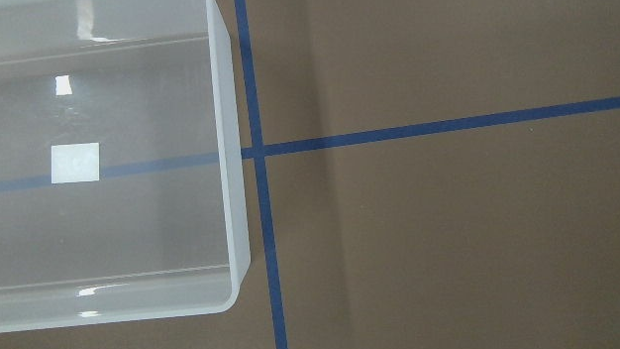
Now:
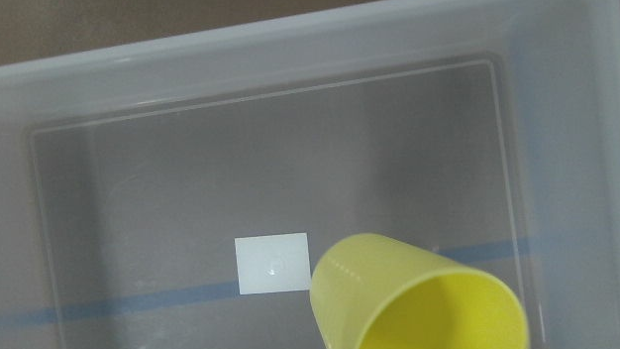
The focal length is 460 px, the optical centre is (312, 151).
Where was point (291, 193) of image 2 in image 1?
[91, 117]
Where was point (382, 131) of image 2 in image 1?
[152, 78]
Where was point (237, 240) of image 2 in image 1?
[52, 147]
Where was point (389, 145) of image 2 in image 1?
[156, 87]
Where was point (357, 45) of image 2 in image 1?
[114, 13]
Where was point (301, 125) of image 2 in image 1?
[101, 72]
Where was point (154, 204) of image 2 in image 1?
[0, 121]
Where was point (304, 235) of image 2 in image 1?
[97, 144]
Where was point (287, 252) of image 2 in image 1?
[85, 155]
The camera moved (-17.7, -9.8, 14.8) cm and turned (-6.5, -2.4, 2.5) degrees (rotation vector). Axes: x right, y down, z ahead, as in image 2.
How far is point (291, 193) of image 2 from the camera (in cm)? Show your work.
Same point in image 1: (91, 117)
Lens distortion: small
Without the rotation = (91, 117) rotated by (6.5, 2.4, -2.5) degrees = (109, 74)
Disparity in x = 109 - 291 = -182 px
Pixels from centre = 109 - 312 = -203 px
Depth = (focal length * move right - pixels from centre * move ahead) / disparity = (460 * (-17.7) - (-203) * 14.8) / (-182) = (-8142 - (-3004.4)) / (-182) = -5137.6 / (-182) = 28.2 cm
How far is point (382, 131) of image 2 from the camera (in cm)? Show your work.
Same point in image 1: (152, 78)
Lens distortion: small
Without the rotation = (152, 78) rotated by (6.5, 2.4, -2.5) degrees = (166, 31)
Disparity in x = 166 - 382 = -216 px
Pixels from centre = 166 - 312 = -146 px
Depth = (focal length * move right - pixels from centre * move ahead) / disparity = (460 * (-17.7) - (-146) * 14.8) / (-216) = (-8142 - (-2160.8)) / (-216) = -5981.2 / (-216) = 27.7 cm
